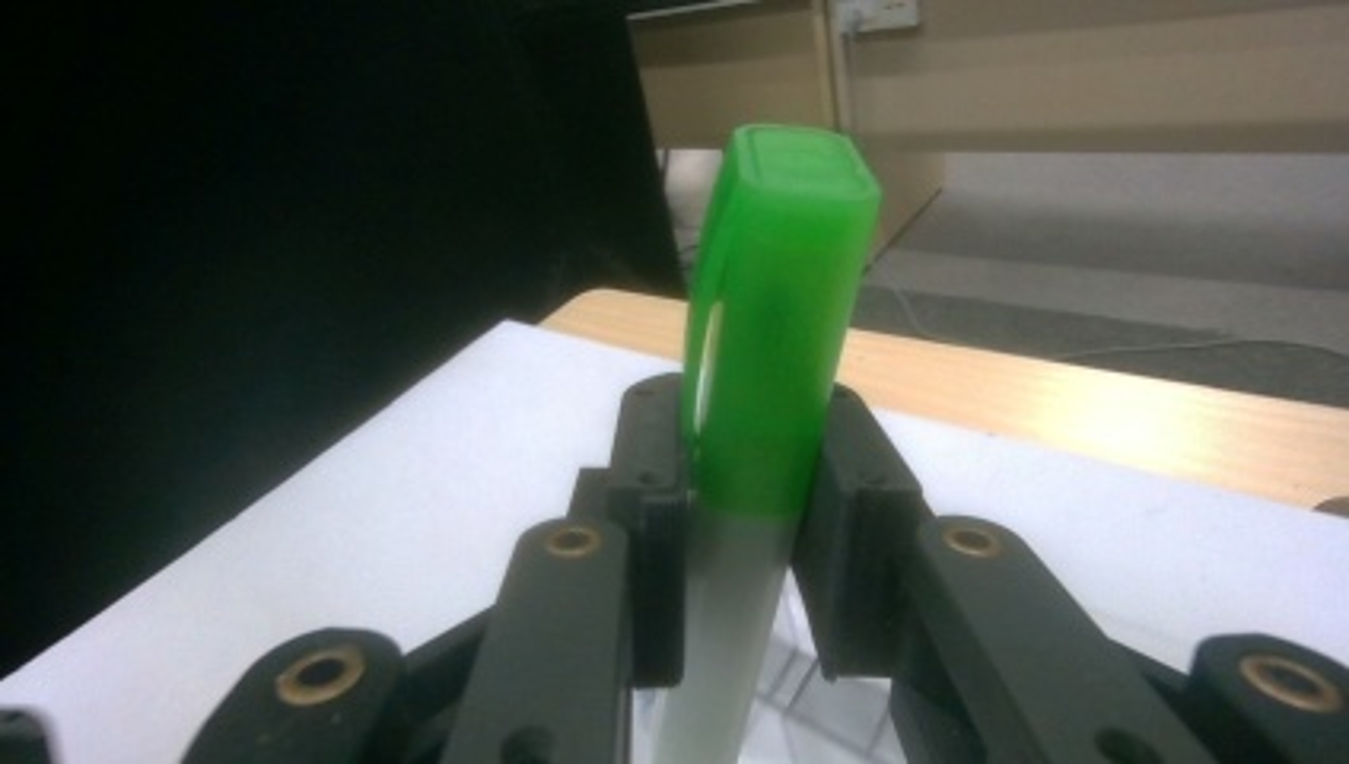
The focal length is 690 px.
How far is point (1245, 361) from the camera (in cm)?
131.4
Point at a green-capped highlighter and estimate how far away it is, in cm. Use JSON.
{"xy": [800, 192], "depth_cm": 7.0}
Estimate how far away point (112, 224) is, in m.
0.79
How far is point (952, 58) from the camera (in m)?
1.44
